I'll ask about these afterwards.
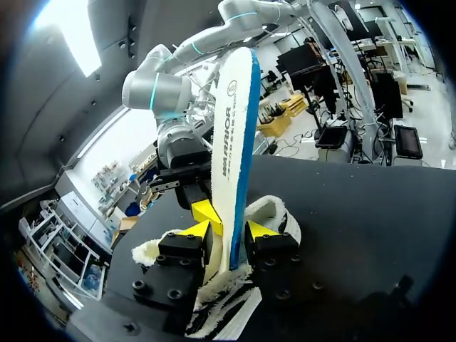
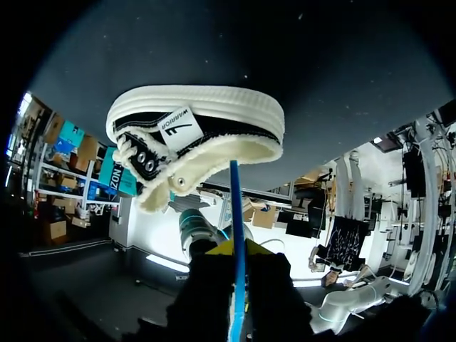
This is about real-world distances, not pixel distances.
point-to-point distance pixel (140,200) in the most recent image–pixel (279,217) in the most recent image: 3248 mm
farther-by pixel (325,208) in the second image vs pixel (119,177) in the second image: 1716 mm
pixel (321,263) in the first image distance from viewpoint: 110 mm
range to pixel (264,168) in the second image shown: 350 mm
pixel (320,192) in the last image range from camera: 2189 mm
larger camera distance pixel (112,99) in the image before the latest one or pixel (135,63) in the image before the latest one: Pixel (112,99) in the image before the latest one
